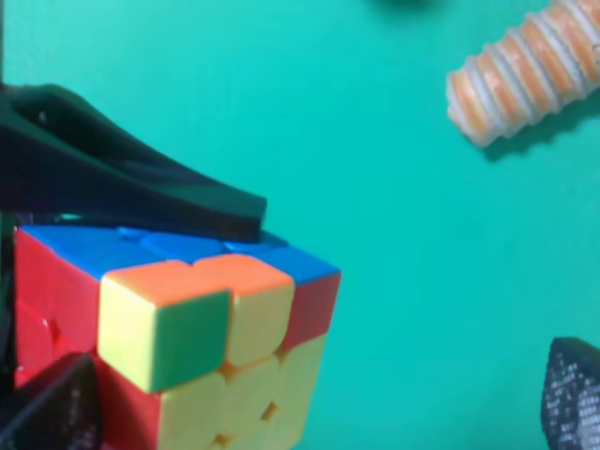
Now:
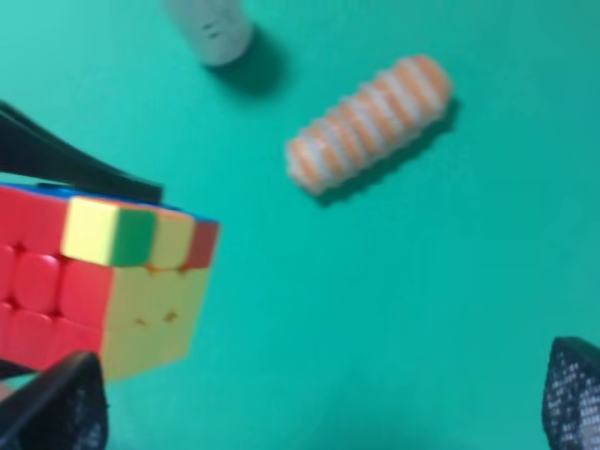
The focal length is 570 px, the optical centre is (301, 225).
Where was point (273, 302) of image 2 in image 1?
[420, 274]
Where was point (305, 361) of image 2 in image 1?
[456, 348]
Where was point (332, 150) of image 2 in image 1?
[507, 89]
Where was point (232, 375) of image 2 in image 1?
[371, 352]
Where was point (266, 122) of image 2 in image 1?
[422, 47]
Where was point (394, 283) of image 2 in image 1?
[581, 266]
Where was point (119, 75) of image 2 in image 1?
out of view
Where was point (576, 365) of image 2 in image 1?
on the gripper
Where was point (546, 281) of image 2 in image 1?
out of view
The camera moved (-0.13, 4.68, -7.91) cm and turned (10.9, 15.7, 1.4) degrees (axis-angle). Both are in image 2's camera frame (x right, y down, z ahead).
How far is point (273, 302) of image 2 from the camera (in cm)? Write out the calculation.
In image 1: (420, 274)
Lens distortion: small
With the camera's turn undone = (420, 274) rotated by (-10.9, -15.7, -1.4) degrees = (265, 384)
Parallax in y = 384 - 302 = 82 px
Pixels from centre = 384 - 225 = 159 px
Depth = (focal length * move down - pixels from centre * move ahead) / parallax = (570 * 4.68 - 159 * (-7.91)) / 82 = (2667.6 - (-1257.69)) / 82 = 3925.29 / 82 = 47.9 cm
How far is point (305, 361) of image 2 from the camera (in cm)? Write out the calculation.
In image 1: (456, 348)
Lens distortion: small
With the camera's turn undone = (456, 348) rotated by (-10.9, -15.7, -1.4) degrees = (304, 459)
Parallax in y = 459 - 361 = 98 px
Pixels from centre = 459 - 225 = 234 px
Depth = (focal length * move down - pixels from centre * move ahead) / parallax = (570 * 4.68 - 234 * (-7.91)) / 98 = (2667.6 - (-1850.94)) / 98 = 4518.54 / 98 = 46.1 cm
